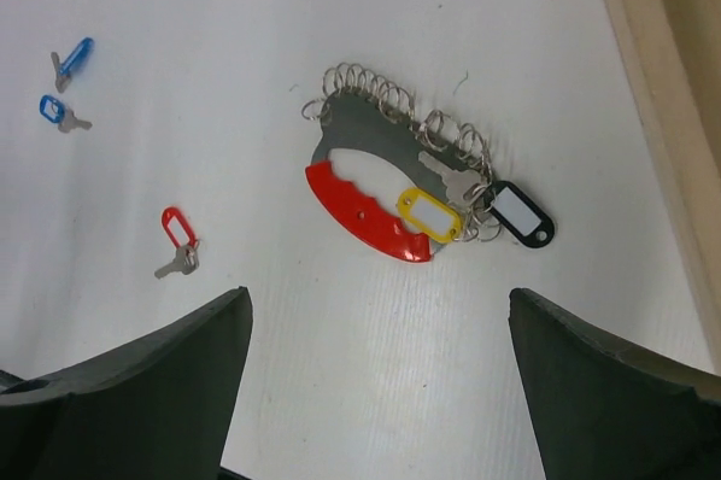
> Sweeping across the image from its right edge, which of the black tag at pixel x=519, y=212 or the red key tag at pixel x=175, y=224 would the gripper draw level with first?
the black tag
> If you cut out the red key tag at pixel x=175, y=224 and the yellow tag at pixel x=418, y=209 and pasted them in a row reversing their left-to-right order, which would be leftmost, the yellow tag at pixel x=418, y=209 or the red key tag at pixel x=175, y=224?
the yellow tag
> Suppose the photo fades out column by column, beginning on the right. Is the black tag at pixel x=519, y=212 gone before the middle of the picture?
yes
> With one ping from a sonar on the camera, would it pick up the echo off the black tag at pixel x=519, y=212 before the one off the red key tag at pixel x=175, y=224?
yes
